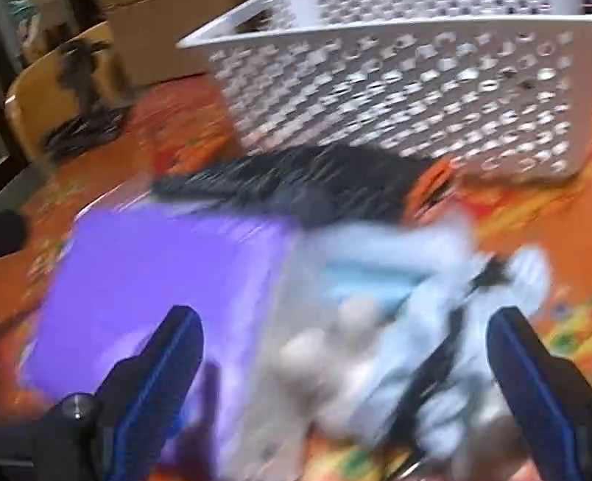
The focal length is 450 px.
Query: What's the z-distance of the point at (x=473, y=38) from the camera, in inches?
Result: 8.5 inches.
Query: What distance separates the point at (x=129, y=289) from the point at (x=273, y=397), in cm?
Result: 7.0 centimetres.
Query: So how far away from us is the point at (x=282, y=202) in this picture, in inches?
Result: 8.8 inches.
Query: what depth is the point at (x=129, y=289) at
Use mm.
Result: 173 millimetres.
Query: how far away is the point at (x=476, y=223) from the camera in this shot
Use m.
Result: 0.269 metres.
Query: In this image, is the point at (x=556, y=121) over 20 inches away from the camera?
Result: Nope.
